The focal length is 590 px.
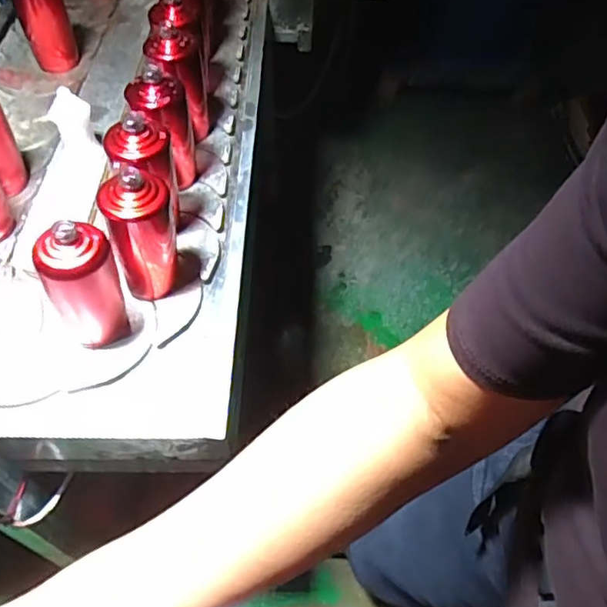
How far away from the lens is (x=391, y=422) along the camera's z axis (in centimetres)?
31.9

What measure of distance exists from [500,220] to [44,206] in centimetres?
154.8

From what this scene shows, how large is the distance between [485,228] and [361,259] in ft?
1.696

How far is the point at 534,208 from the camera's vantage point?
2.095m

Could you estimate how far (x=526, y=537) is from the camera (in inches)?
17.08

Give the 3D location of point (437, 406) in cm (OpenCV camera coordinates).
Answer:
(7.1, 5.4, 31.1)

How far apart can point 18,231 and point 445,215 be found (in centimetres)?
145.2

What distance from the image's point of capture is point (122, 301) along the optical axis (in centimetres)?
79.0

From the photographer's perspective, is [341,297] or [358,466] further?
[341,297]

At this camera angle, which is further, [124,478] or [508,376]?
[124,478]

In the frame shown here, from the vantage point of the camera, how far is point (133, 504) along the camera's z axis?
91.0 cm

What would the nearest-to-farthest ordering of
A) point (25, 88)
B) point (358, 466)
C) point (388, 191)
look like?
point (358, 466), point (25, 88), point (388, 191)

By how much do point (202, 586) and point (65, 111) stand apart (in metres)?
0.828

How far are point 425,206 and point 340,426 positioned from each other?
1.814 metres

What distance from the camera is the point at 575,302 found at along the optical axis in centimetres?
23.9

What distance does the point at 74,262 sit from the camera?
0.669m

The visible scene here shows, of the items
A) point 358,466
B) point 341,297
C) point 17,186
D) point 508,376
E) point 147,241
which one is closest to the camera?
point 508,376

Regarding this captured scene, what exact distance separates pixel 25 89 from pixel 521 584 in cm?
117.3

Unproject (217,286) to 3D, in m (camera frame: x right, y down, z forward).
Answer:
(-0.123, -0.025, 0.860)

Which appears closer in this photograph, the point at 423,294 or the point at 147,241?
the point at 147,241

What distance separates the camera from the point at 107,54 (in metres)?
1.195

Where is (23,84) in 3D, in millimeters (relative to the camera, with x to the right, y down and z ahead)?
(-537, -423, 1146)

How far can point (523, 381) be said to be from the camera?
275 mm
